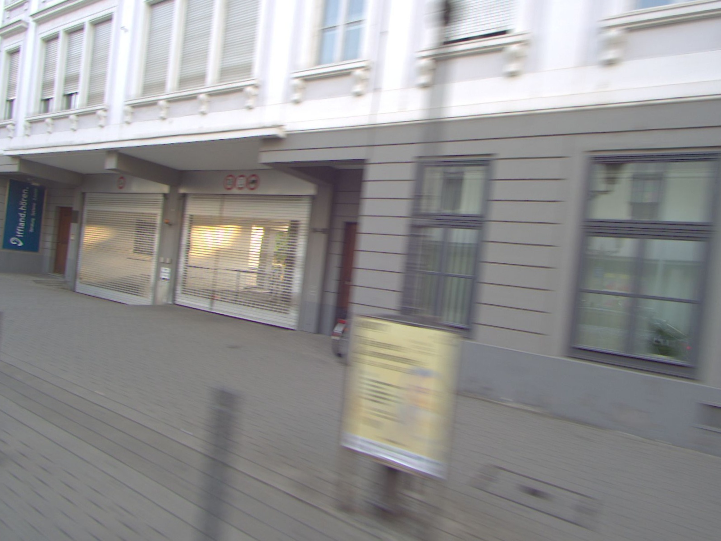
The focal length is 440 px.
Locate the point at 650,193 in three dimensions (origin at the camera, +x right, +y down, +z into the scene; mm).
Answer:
(3799, -967, 5765)

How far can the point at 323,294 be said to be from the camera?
10.1 meters

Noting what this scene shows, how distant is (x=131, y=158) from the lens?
11.6 meters

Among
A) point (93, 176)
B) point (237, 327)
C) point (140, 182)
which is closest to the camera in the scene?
point (237, 327)

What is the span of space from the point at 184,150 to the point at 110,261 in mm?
8839

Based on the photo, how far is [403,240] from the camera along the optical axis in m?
6.88

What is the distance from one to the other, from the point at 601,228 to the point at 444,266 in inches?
82.4

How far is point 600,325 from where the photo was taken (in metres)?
5.90

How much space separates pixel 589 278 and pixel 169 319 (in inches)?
334

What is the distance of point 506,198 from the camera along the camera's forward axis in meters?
6.06

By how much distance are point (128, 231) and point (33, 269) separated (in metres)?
3.65

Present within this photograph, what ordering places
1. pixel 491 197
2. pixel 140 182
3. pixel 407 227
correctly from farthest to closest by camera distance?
pixel 140 182
pixel 407 227
pixel 491 197

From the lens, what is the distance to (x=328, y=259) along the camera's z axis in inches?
396

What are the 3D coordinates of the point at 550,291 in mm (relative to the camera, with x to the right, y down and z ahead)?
(2463, 257, 5692)

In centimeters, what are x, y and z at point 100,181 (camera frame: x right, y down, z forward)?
(-871, -285, 1520)

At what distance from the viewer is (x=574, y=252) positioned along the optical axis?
18.4ft

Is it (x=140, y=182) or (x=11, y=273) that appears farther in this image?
(x=11, y=273)

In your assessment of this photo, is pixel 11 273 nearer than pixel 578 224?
No

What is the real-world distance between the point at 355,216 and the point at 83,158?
820 cm

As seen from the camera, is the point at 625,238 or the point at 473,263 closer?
the point at 625,238

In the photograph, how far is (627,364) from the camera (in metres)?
5.20

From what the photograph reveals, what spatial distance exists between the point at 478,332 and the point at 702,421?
2635mm

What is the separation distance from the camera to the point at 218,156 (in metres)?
10.3
